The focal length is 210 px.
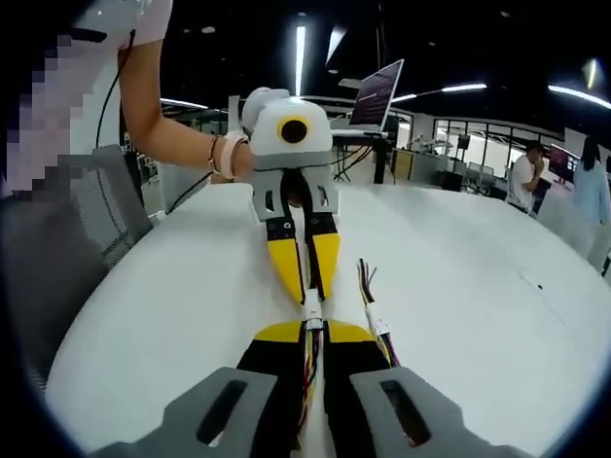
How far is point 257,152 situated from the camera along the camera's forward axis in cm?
17.9

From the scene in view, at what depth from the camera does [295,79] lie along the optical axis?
449.1cm

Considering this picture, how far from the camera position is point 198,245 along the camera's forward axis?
24.5 centimetres

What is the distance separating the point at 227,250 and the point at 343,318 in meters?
0.16

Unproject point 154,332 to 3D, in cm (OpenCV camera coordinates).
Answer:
(-12.5, 8.3, 11.9)

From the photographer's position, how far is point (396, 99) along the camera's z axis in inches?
192.77

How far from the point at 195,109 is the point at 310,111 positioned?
721.2 cm

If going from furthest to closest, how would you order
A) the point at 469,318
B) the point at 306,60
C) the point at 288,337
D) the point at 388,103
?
1. the point at 306,60
2. the point at 388,103
3. the point at 469,318
4. the point at 288,337

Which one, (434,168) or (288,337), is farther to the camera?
(434,168)

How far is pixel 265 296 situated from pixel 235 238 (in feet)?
0.38

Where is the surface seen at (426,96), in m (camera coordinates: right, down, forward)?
(3.456, -3.860, 4.275)

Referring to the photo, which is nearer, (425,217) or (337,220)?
(337,220)

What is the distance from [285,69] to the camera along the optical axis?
3920mm

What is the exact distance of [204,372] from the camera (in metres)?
0.10

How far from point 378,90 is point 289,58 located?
442.6cm

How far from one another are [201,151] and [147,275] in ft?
0.61

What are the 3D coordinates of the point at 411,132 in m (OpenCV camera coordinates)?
(3.196, -2.965, 5.204)

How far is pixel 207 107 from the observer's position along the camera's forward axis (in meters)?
5.41

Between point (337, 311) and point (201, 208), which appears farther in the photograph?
point (201, 208)

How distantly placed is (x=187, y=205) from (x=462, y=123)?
7.12m

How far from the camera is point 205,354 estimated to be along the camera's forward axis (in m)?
0.11

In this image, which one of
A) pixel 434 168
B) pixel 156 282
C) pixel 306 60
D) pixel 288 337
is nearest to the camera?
pixel 288 337

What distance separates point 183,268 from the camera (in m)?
0.20
